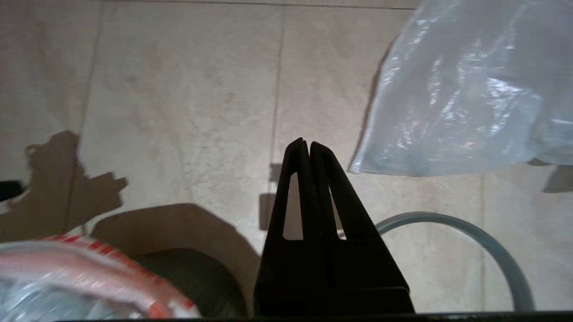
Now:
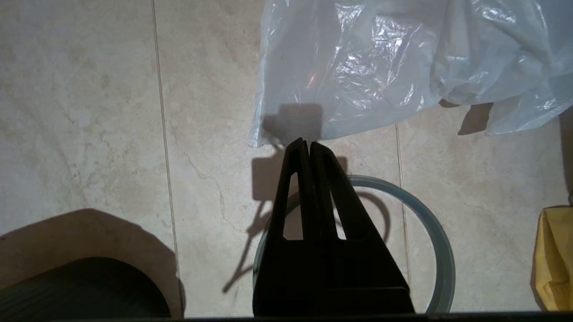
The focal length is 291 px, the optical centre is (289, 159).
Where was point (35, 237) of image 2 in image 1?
[141, 221]
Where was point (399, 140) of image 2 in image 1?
[484, 188]
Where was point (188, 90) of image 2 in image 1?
[299, 115]
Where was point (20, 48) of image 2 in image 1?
[167, 62]
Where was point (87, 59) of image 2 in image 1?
[218, 78]
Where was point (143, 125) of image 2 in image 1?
[254, 139]
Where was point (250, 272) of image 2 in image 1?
hidden
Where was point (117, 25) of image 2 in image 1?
[249, 55]
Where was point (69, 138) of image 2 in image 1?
[189, 140]
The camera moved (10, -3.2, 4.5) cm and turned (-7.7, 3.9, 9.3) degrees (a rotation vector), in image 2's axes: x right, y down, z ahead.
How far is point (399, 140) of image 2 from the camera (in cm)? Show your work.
In image 1: (484, 188)
Lens distortion: small
With the camera's turn undone = (484, 188) rotated by (7.7, -3.9, -9.3) degrees = (456, 119)
Parallax in x = 456 − 399 = 57 px
Pixels from centre = 456 − 289 = 167 px
Depth = (focal length × move right − pixels from centre × move ahead) / parallax = (291 × 10 − 167 × 4.5) / 57 = (2910 − 751.5) / 57 = 2158.5 / 57 = 37.9 cm
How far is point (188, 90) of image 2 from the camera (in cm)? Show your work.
In image 1: (299, 115)
Lens distortion: small
With the camera's turn undone = (299, 115) rotated by (7.7, -3.9, -9.3) degrees = (269, 75)
Parallax in x = 269 − 188 = 81 px
Pixels from centre = 269 − 289 = -20 px
Depth = (focal length × move right − pixels from centre × move ahead) / parallax = (291 × 10 − (-20) × 4.5) / 81 = (2910 − (-90)) / 81 = 3000 / 81 = 37.0 cm
